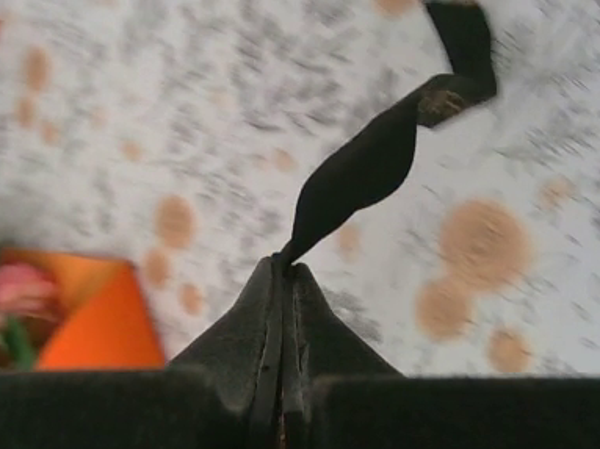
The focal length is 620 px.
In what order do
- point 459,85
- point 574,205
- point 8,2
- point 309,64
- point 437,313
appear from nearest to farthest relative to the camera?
point 574,205, point 459,85, point 437,313, point 309,64, point 8,2

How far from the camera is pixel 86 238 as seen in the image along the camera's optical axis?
19.64 inches

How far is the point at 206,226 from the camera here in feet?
1.379

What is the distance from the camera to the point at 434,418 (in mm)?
33

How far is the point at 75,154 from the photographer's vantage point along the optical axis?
49.5 cm

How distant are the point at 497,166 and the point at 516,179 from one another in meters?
0.011

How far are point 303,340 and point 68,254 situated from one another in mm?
463

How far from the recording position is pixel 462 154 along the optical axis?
311mm

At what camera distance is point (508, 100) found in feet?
0.969

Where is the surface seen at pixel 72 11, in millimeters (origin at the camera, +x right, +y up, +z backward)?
(-180, 169, -477)

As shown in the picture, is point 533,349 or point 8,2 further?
point 8,2

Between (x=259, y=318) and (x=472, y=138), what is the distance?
0.232m

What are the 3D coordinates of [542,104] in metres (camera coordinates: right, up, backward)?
(0.114, 0.057, -0.286)

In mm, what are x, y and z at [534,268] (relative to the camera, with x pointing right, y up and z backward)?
(113, -21, -298)

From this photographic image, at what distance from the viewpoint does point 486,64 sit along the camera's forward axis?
0.299 meters

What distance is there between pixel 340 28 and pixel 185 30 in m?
0.123

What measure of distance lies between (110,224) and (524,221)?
31.4 cm

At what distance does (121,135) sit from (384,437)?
456 millimetres

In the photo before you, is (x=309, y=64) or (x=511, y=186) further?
(x=309, y=64)

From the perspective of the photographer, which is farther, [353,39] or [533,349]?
[353,39]

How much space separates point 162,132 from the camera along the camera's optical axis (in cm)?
43.4

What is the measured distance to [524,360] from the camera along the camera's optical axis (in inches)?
12.09

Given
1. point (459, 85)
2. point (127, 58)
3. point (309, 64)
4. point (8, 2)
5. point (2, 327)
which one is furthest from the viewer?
point (8, 2)
